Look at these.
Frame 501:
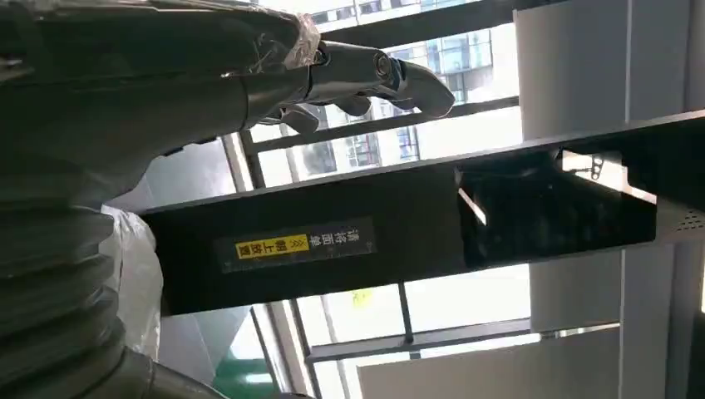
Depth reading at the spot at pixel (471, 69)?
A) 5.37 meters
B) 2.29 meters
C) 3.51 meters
B)
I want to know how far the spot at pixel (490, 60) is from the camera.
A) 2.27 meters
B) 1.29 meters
A)
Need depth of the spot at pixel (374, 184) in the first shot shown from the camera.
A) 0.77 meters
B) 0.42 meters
B)
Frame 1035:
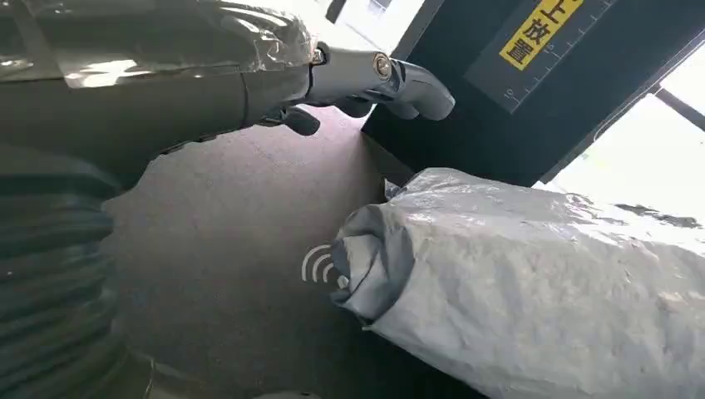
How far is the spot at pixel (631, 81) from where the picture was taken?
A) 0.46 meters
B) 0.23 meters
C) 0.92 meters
B)
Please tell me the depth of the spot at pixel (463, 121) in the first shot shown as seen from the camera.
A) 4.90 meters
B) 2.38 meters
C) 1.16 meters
B)
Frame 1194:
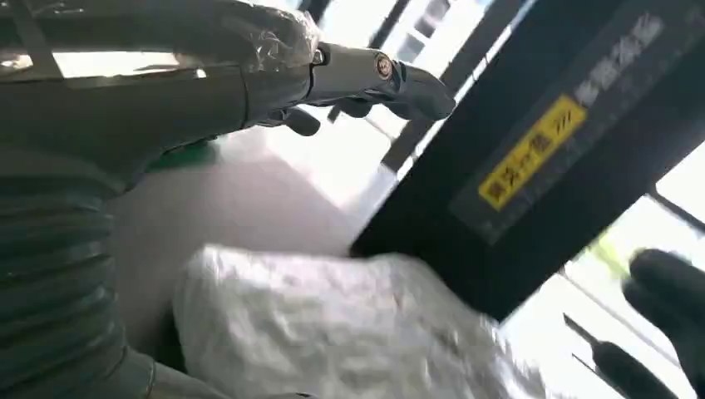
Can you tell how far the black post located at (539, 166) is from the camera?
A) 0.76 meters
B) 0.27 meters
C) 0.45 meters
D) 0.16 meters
B)
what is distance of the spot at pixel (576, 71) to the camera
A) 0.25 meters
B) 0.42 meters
A)
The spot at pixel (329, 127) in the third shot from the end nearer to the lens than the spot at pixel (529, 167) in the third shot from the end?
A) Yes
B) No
B)
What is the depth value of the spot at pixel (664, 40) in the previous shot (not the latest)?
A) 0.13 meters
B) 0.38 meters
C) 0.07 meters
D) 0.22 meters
D)
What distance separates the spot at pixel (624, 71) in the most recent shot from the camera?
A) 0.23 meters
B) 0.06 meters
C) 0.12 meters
A)
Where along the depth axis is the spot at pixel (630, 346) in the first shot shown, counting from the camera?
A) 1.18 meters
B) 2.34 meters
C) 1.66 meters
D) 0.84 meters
B)
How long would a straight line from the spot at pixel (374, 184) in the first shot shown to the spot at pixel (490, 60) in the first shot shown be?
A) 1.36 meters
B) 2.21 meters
B)
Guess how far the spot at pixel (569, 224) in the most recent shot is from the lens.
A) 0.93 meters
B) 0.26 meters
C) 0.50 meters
B)
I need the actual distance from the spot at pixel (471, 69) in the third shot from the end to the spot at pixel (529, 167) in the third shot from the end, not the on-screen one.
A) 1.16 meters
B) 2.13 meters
B)
